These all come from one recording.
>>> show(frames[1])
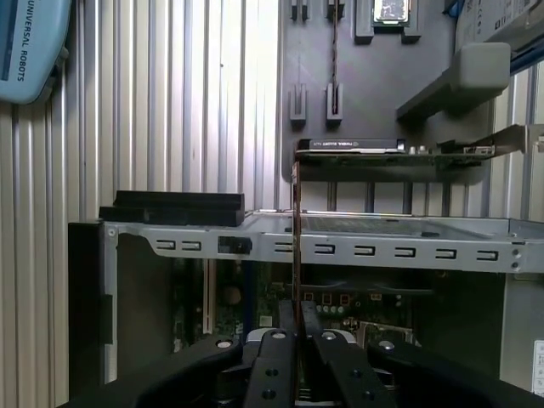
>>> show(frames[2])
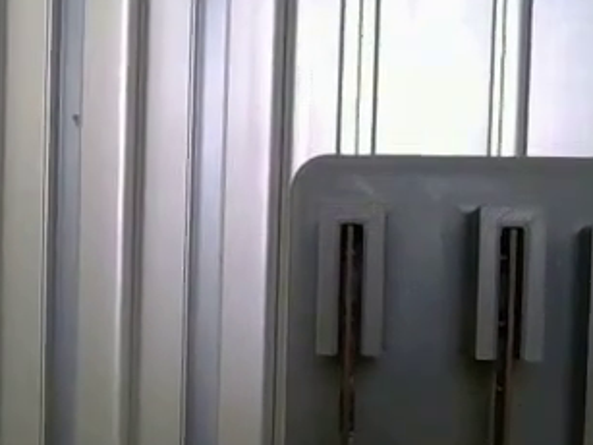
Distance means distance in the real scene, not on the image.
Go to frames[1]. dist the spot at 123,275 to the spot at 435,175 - 12.0 inches.
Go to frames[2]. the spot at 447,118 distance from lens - 7.9 inches.
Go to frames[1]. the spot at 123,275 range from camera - 8.5 inches.
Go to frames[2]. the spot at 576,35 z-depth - 7.9 inches.
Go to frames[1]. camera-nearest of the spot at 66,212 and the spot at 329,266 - The spot at 329,266.
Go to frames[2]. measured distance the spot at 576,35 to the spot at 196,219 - 4.3 inches.
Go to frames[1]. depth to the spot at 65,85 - 14.4 inches.
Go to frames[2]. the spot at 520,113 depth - 7.9 inches.
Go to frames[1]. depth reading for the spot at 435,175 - 13.6 inches.
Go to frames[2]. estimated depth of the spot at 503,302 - 7.2 inches.
